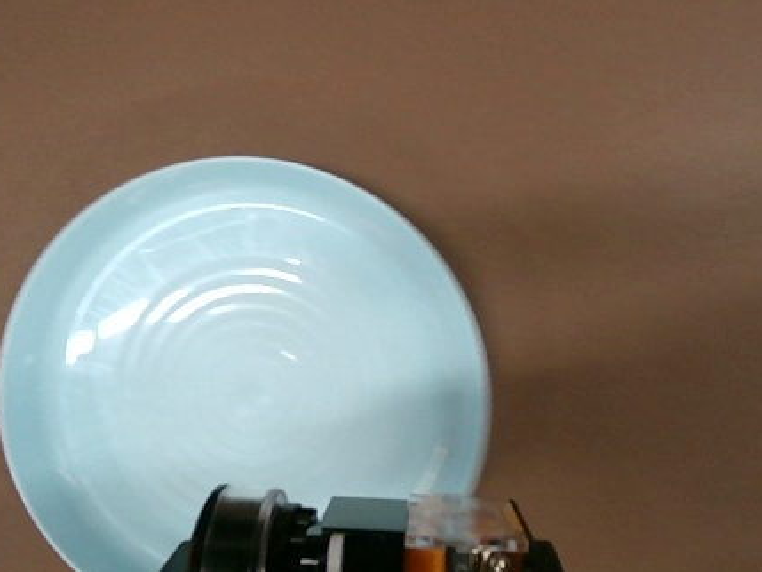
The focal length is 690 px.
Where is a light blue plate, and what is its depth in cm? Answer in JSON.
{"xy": [242, 324], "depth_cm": 27.3}
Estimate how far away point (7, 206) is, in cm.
27.2
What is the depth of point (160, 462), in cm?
27.7
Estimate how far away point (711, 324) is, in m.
0.281
